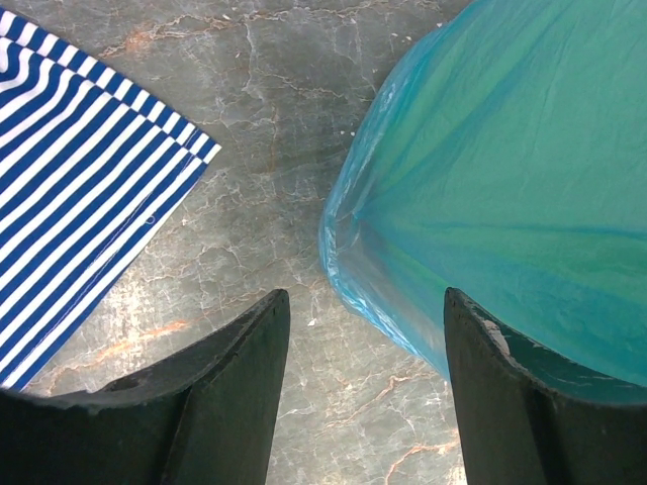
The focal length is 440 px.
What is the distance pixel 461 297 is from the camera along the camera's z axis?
0.418 ft

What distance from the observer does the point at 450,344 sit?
5.14 inches

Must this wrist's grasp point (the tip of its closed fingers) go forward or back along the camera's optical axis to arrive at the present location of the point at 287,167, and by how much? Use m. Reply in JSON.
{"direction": "forward", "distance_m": 0.139}

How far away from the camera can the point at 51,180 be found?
251mm

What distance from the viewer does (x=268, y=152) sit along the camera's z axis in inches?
11.16

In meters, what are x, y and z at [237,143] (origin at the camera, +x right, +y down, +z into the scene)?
(-0.053, -0.061, 0.278)

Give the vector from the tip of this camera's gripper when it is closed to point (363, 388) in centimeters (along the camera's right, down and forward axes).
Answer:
(1.6, 9.0, 17.5)

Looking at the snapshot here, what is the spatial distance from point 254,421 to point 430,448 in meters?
0.290

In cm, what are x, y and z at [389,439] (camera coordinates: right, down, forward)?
(5.2, 15.3, 33.5)

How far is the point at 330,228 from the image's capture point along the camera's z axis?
28.0 centimetres

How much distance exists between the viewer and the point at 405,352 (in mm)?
328

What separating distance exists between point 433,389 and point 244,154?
0.745 ft

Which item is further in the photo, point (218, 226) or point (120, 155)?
point (218, 226)

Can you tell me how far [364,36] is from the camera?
0.944 feet

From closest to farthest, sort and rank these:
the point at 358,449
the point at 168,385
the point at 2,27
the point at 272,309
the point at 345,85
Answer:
the point at 168,385
the point at 272,309
the point at 2,27
the point at 345,85
the point at 358,449

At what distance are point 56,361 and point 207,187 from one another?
0.438 ft

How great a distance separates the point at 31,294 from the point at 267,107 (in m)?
0.171

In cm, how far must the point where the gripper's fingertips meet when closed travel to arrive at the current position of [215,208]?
16.0

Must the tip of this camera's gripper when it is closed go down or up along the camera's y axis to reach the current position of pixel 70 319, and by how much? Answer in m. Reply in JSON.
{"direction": "down", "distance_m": 0.025}

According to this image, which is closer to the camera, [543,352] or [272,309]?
[543,352]

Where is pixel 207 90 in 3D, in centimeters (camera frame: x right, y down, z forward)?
(-6.8, -9.1, 27.0)

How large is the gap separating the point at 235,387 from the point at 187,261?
20.3 centimetres

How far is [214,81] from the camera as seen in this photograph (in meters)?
0.270

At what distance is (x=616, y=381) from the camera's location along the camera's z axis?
6.8cm

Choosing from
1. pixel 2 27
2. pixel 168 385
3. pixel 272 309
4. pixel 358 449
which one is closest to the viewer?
pixel 168 385

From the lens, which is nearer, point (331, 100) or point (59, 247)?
point (59, 247)

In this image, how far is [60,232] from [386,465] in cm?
27.7
